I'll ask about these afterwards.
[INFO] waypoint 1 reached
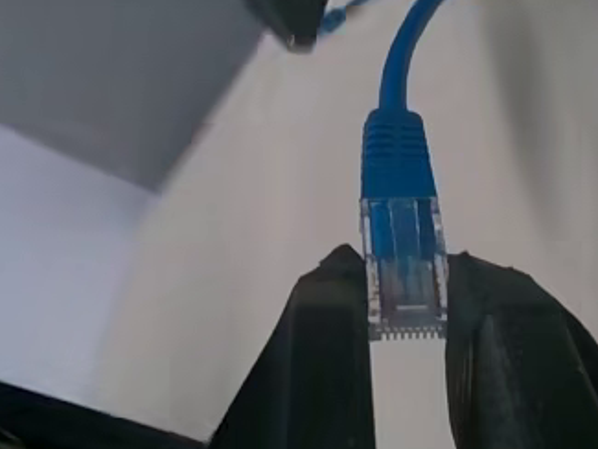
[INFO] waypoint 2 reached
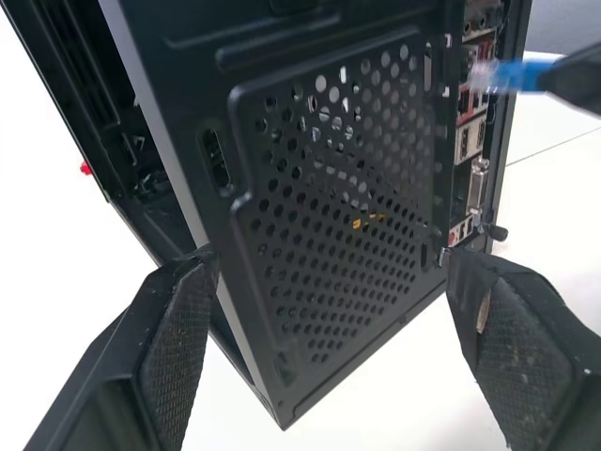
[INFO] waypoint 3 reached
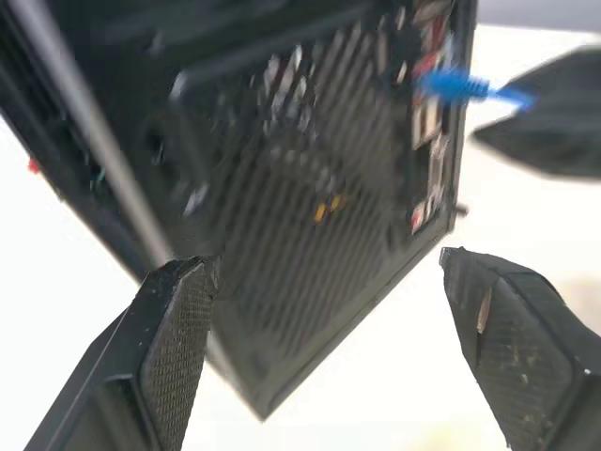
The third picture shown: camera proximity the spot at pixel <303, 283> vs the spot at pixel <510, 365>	the spot at pixel <510, 365>
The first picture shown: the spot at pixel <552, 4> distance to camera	0.240 metres
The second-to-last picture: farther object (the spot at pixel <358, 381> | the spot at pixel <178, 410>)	the spot at pixel <358, 381>
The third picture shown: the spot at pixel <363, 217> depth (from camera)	0.191 metres
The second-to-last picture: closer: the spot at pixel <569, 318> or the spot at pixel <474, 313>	the spot at pixel <569, 318>
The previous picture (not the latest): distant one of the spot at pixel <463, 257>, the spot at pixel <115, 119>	the spot at pixel <115, 119>
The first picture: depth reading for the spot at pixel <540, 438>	0.062 metres
